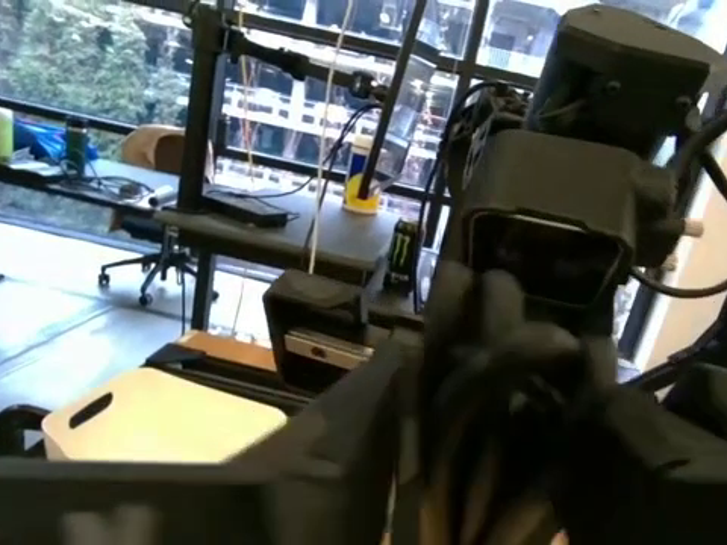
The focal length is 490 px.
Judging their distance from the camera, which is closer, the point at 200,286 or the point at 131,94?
the point at 200,286

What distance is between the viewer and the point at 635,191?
14.3cm

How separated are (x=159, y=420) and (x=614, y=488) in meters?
0.588

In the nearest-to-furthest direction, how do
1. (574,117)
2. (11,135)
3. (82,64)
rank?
(574,117) → (11,135) → (82,64)

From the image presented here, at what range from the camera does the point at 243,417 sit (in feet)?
1.805

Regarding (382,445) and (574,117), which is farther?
(574,117)

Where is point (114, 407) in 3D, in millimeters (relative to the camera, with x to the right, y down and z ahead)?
(-267, 146, 548)

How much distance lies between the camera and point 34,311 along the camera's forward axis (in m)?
2.768

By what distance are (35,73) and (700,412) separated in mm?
4216

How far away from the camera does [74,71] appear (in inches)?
133.61

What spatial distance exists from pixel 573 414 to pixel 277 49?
43.33 inches

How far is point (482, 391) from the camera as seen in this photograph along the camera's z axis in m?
0.086

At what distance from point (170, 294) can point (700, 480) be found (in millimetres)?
3490

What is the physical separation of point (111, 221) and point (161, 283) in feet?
1.649

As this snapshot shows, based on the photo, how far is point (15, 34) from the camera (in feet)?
11.111

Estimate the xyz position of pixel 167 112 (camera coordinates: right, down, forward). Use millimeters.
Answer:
(-1298, -1064, 3381)

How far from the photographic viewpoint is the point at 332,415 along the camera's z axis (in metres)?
0.070

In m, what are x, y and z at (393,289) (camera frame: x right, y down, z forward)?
(0.064, 0.037, 1.033)

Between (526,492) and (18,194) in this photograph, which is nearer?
(526,492)

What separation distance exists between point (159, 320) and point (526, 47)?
280.7 cm

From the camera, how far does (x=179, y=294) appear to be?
3311 mm

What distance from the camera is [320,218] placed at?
1.224m

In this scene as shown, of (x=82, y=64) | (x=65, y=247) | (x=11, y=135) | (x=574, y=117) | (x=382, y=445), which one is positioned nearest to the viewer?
(x=382, y=445)
